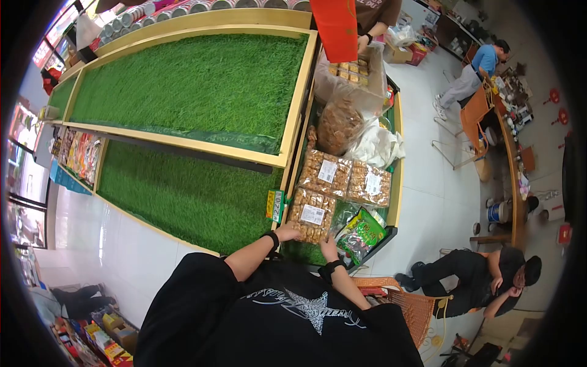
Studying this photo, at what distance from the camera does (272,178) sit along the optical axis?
0.748 meters

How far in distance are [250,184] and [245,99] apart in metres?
0.424

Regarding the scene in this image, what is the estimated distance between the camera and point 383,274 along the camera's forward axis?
1303 mm

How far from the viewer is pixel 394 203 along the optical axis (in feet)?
2.624

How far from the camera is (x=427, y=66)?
179.1 cm

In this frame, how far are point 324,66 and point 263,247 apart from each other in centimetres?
74.9

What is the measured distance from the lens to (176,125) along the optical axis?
37.3cm

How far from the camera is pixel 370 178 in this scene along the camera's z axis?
75.2 centimetres

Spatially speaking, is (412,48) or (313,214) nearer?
(313,214)

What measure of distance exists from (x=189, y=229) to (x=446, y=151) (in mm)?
2488

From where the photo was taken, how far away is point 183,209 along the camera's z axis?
73.0 centimetres

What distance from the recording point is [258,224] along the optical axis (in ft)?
2.373

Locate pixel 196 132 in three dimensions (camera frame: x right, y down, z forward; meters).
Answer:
(-0.212, -0.105, 0.371)

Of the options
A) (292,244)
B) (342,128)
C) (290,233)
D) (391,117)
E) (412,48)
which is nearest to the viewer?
(290,233)

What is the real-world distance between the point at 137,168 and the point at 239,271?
856 millimetres

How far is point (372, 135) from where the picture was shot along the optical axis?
0.773 meters

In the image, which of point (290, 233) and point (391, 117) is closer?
point (290, 233)

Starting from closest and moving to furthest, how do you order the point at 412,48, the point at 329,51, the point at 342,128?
1. the point at 329,51
2. the point at 342,128
3. the point at 412,48

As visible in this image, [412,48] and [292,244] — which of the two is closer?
[292,244]

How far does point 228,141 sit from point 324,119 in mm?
462

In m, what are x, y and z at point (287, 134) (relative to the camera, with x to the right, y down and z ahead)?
(-0.007, -0.079, 0.326)

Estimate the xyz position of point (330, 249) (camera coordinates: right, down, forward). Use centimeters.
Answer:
(12.6, 22.8, 57.7)

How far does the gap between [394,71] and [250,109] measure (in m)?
2.515
